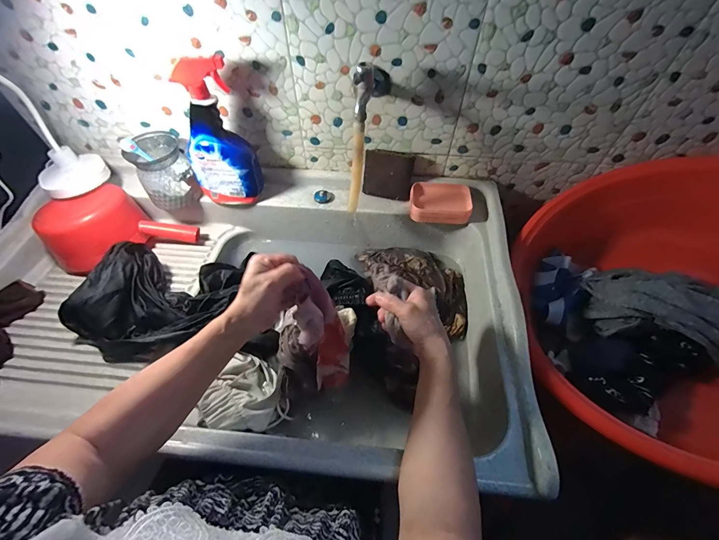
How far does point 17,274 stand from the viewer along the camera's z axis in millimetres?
634

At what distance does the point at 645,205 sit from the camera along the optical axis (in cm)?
60.2

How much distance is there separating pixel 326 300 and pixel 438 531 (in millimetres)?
289

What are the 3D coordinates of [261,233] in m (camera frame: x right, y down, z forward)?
(-0.228, -0.086, 0.767)

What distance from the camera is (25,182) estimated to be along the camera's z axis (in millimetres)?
757

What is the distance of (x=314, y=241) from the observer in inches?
31.08

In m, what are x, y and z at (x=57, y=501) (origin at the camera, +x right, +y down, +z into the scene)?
(-0.236, 0.181, 0.256)

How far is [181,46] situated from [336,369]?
60.1 cm

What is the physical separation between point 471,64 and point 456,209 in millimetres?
248

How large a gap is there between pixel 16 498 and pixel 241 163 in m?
0.547

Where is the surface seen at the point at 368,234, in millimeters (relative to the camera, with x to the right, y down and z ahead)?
(20, -81, 749)

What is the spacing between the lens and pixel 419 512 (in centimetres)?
35.4

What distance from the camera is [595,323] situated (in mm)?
591

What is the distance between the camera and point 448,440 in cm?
38.0

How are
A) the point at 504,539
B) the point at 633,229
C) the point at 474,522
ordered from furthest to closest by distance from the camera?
the point at 504,539
the point at 633,229
the point at 474,522

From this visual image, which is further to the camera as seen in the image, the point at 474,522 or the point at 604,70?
the point at 604,70

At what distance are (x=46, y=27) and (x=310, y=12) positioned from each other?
44.9cm

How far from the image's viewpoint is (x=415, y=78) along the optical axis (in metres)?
0.556

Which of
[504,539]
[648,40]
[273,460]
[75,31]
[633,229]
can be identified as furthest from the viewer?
[504,539]

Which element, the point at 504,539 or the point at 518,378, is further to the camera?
the point at 504,539

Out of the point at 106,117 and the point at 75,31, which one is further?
the point at 106,117

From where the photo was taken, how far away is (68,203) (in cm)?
65.7

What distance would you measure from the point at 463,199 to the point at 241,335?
0.503 meters
